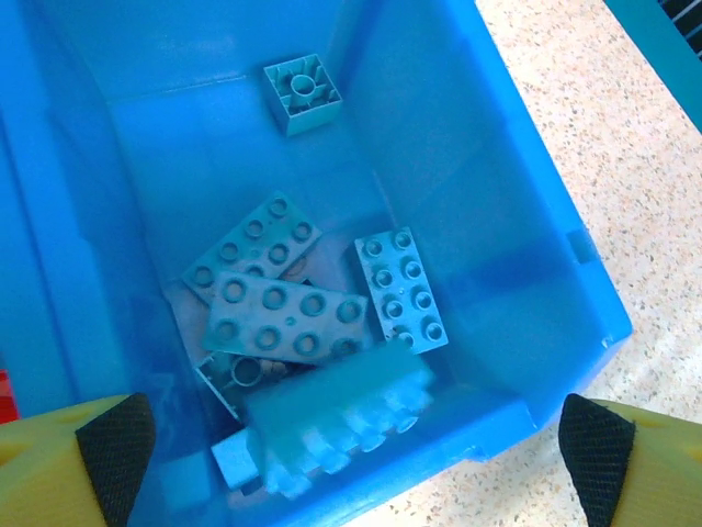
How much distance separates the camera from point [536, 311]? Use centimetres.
15.8cm
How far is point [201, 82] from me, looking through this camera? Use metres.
0.237m
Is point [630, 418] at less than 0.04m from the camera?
no
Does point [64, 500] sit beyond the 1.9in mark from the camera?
yes
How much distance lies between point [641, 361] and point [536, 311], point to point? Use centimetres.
16.3cm
